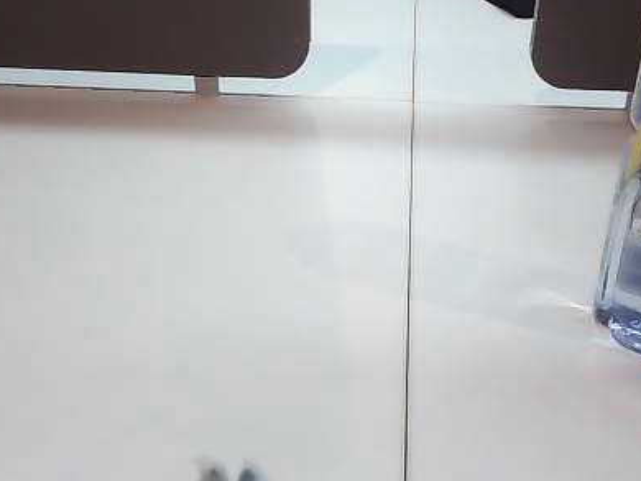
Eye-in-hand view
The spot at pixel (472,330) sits 40 centimeters from the camera.
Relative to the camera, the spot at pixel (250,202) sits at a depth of 52 centimeters.
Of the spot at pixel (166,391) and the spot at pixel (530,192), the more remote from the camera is the spot at pixel (530,192).
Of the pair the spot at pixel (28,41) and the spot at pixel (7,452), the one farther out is the spot at pixel (28,41).
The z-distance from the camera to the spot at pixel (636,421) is 34 centimeters.
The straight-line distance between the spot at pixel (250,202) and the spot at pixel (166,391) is 19 centimeters.
